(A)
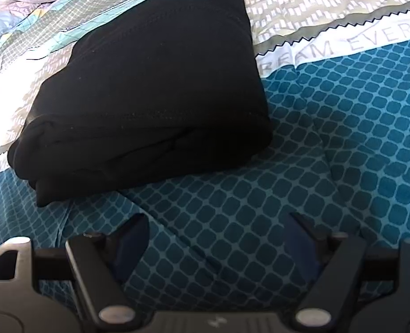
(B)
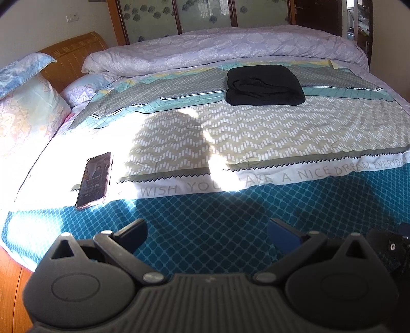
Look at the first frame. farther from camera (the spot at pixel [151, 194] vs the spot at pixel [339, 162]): the spot at pixel [151, 194]
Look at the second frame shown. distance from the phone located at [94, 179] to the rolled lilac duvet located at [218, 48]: 36.7 inches
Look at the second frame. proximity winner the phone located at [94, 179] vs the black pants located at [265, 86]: the phone
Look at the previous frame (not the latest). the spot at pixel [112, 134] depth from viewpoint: 8.1 inches
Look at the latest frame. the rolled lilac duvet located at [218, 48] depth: 34.7 inches
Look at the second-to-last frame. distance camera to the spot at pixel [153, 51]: 9.2 inches
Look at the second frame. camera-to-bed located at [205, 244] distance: 8.9 inches
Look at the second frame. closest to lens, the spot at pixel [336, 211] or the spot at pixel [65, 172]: the spot at pixel [336, 211]
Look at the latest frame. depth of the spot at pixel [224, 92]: 22.2 inches
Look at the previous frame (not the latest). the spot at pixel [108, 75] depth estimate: 9.2 inches
